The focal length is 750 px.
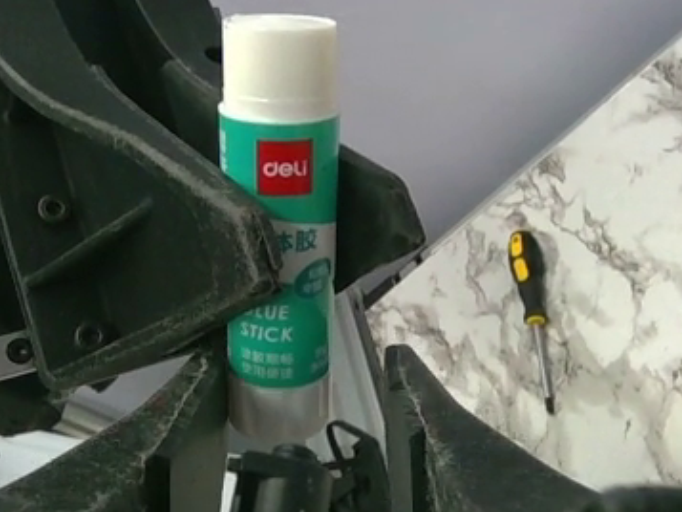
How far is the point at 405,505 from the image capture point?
3.64 inches

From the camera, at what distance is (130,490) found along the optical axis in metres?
0.079

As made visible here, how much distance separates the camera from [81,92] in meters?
0.142

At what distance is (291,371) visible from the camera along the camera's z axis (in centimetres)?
12.4

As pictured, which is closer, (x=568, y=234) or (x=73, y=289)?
(x=73, y=289)

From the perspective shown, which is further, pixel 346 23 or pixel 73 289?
pixel 346 23

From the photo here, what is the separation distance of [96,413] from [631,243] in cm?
56.3

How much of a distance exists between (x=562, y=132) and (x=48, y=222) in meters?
0.623

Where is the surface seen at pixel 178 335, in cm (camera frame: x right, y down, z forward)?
(-2.9, 1.4, 13.2)

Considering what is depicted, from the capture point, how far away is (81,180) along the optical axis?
159 millimetres

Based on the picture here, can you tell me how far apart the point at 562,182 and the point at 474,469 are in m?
0.588

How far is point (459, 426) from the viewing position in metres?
0.098

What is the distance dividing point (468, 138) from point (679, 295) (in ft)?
0.857

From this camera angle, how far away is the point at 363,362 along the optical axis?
705 millimetres

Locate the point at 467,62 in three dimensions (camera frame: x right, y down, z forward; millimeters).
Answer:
(110, -168, 652)

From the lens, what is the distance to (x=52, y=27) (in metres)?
0.157

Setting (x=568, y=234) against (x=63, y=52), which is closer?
(x=63, y=52)

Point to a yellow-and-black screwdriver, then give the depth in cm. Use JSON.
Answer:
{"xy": [533, 304], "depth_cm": 57.9}
